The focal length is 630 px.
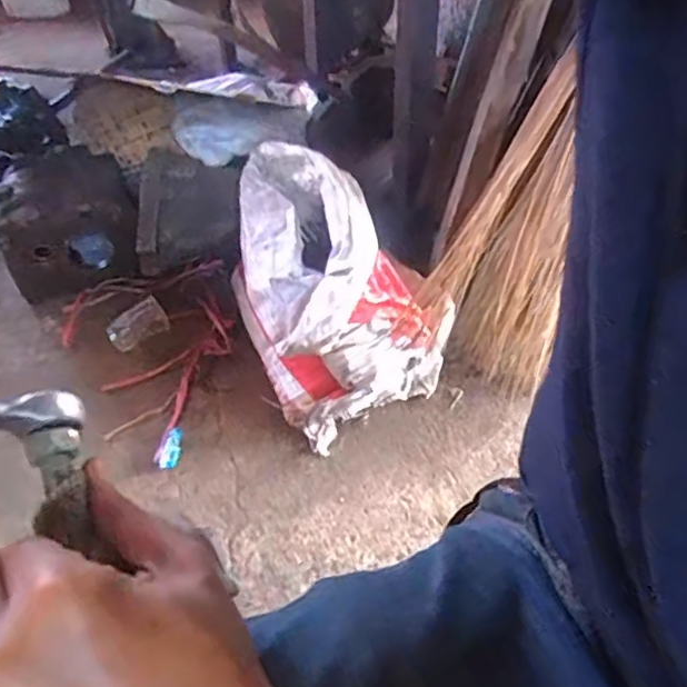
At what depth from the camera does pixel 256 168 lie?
3.105ft

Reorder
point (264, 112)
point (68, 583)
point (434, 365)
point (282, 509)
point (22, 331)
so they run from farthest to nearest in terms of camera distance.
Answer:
point (264, 112)
point (22, 331)
point (434, 365)
point (282, 509)
point (68, 583)

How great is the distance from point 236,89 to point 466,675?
1.44 metres

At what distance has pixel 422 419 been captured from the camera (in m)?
0.90

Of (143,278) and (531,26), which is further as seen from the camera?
(143,278)

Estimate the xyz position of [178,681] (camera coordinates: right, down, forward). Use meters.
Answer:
(-0.048, 0.097, 0.189)

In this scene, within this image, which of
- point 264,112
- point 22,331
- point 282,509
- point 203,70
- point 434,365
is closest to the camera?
point 282,509

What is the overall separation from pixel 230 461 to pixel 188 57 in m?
1.65

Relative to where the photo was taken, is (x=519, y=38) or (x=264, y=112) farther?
(x=264, y=112)

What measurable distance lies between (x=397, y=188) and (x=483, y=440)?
55.1 cm

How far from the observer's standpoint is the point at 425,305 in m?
0.85

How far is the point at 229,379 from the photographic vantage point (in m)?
0.97

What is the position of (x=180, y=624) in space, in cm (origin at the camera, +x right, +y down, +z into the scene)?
(-5.0, 8.5, 20.0)

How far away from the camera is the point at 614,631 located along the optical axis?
32.3cm

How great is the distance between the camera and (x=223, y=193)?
1.06 meters

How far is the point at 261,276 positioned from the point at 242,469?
26.4 centimetres

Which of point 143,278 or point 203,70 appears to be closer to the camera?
point 143,278

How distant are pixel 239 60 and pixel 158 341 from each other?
123.3 centimetres

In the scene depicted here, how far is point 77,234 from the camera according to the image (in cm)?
104.2

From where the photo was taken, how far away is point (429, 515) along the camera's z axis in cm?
78.9

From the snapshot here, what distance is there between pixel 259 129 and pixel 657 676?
3.686ft

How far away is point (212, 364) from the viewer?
971 millimetres

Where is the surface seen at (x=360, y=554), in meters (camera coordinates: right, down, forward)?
(0.019, 0.244, 0.758)
